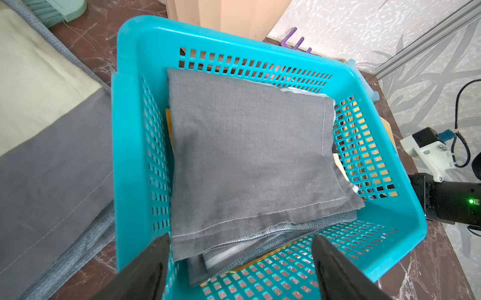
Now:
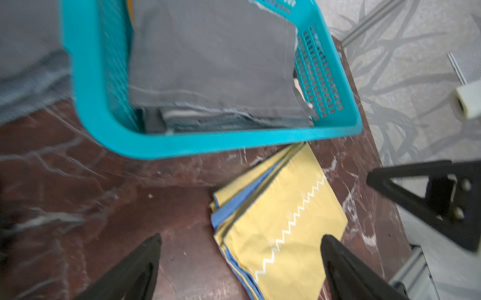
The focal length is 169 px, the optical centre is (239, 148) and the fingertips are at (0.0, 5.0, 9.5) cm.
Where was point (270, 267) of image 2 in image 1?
out of view
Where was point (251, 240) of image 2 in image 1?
out of view
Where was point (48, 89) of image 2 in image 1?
[99, 239]
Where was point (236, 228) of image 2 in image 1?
out of view
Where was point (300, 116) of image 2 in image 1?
[347, 210]
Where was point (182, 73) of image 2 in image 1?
[221, 195]
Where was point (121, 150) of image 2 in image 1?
out of view
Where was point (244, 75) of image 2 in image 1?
[280, 168]
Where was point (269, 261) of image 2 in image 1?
out of view
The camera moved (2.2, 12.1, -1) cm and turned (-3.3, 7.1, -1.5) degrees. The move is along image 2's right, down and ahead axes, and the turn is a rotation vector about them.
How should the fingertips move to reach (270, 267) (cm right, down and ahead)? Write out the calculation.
In image 1: out of view, so can't triangulate
Depth by eye ≈ 22.1 cm
Right of the camera ≈ 4.0 cm
Down from the camera ≈ 14.6 cm
From the fingertips = (right, down, depth) − fingertips = (4.0, 14.6, 22.1) − (0.0, 5.0, 9.5) = (4.0, 9.6, 12.6) cm
Between the fingers? no
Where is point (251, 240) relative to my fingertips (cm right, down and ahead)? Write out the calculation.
In image 1: out of view, so can't triangulate
Depth by eye ≈ 21.9 cm
Right of the camera ≈ 1.6 cm
Down from the camera ≈ 11.2 cm
From the fingertips = (right, down, depth) − fingertips = (1.6, 11.2, 21.9) − (0.0, 5.0, 9.5) = (1.6, 6.2, 12.4) cm
Between the fingers? no
